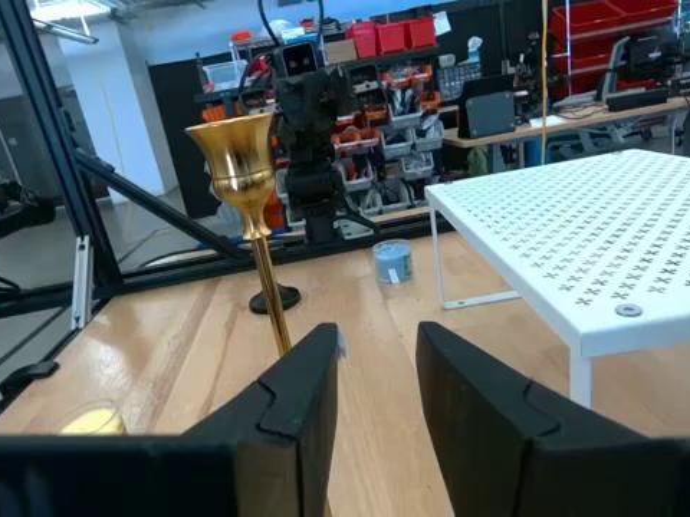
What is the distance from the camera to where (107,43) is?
4.438 m

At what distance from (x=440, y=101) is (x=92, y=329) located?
6.896ft

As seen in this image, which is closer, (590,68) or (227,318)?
(227,318)

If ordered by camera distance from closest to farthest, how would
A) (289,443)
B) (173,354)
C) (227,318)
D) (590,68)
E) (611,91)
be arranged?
(289,443)
(173,354)
(227,318)
(611,91)
(590,68)

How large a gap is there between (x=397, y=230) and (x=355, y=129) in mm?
1714

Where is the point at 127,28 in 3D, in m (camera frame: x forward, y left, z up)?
(4.428, 2.114, 2.237)

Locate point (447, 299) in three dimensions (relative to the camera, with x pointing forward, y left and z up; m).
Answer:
(0.536, -0.117, -0.047)

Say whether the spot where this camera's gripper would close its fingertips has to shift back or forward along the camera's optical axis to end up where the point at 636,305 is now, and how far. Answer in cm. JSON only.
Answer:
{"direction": "forward", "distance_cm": 8.8}

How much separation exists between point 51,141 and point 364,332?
0.555 meters

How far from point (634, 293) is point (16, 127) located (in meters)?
5.304

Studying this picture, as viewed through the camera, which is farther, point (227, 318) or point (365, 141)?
point (365, 141)

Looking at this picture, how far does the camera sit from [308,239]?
30.55 inches

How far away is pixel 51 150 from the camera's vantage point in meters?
0.681

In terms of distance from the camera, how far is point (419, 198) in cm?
244.8

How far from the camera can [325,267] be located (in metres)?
0.707

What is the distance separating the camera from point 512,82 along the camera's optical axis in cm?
227.1

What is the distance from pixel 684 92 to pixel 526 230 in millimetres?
2988

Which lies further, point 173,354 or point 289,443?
point 173,354

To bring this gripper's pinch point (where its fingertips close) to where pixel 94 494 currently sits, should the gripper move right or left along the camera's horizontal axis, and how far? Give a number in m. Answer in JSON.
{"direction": "left", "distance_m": 0.027}

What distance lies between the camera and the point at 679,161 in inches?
15.72

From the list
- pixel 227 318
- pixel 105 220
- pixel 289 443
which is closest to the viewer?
pixel 289 443

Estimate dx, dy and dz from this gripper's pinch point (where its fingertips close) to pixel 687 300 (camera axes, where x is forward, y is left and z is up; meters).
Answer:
(0.084, -0.133, 0.002)

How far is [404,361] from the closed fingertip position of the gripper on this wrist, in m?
0.338

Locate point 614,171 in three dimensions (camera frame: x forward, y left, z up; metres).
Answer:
(0.409, -0.234, 0.076)

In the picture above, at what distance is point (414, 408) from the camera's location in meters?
0.369

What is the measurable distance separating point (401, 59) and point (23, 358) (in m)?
2.132

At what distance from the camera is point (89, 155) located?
0.702 m
